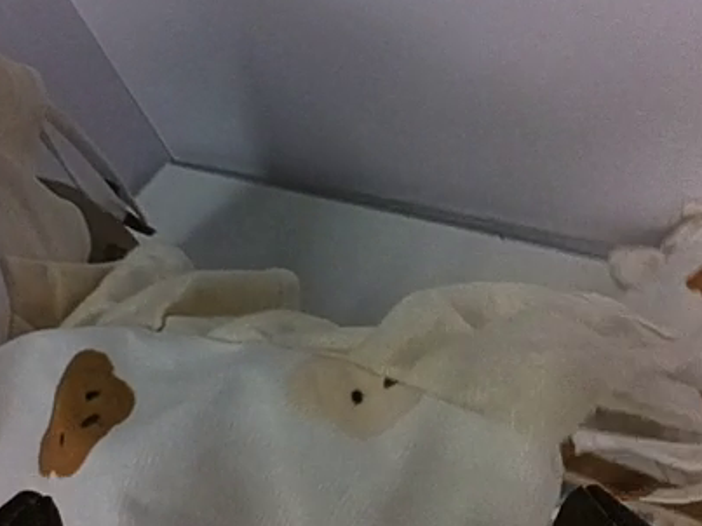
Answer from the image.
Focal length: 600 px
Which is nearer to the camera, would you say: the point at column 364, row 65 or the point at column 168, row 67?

the point at column 364, row 65

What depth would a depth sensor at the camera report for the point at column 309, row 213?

24.1 inches

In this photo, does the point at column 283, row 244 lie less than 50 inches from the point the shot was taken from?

yes

